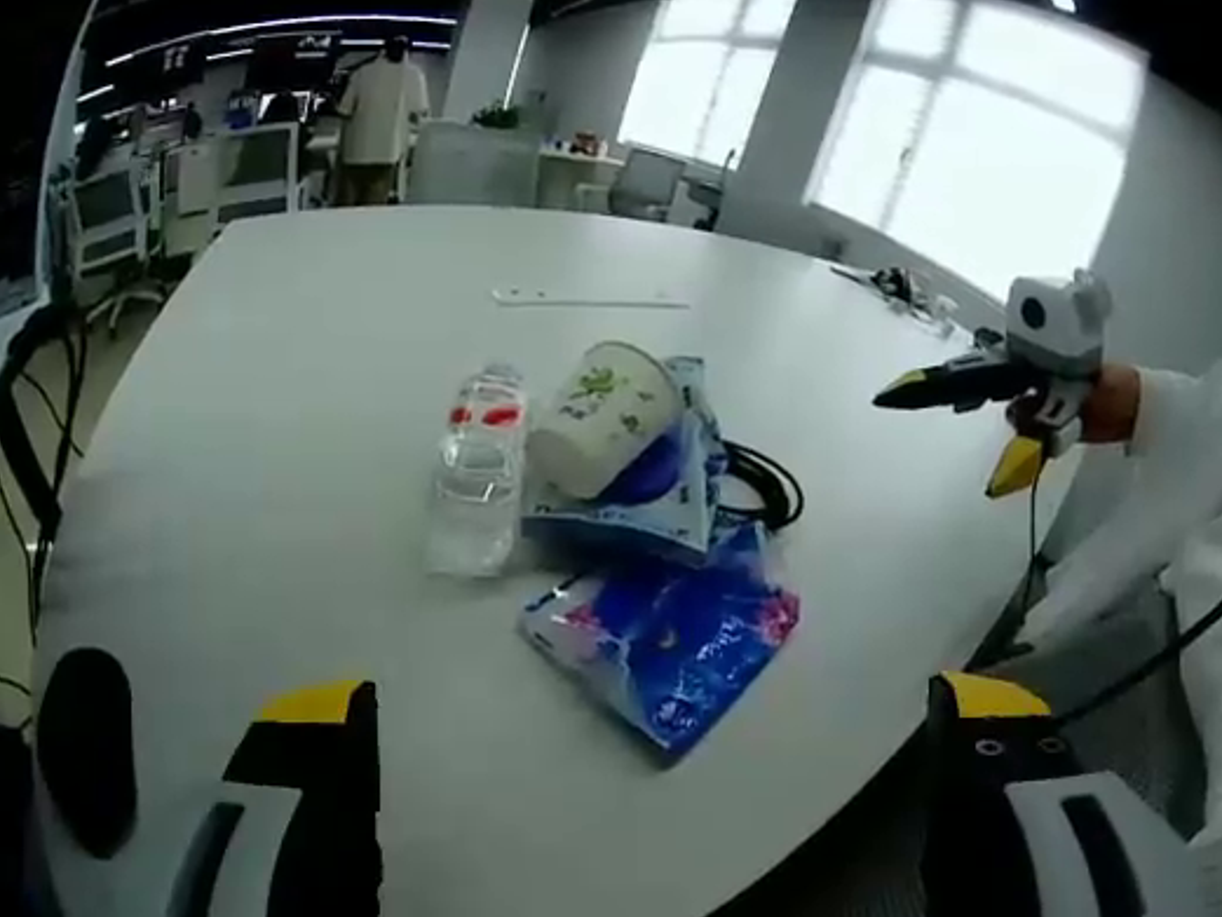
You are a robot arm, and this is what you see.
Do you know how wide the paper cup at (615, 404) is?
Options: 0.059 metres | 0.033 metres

0.059 metres

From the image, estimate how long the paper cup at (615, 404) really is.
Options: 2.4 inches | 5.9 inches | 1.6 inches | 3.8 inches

3.8 inches

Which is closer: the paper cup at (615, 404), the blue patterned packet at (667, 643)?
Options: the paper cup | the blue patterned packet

the blue patterned packet

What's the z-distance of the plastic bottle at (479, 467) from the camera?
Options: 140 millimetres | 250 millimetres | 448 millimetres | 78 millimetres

250 millimetres

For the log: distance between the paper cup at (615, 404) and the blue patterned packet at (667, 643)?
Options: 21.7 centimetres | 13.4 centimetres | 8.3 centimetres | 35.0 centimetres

13.4 centimetres

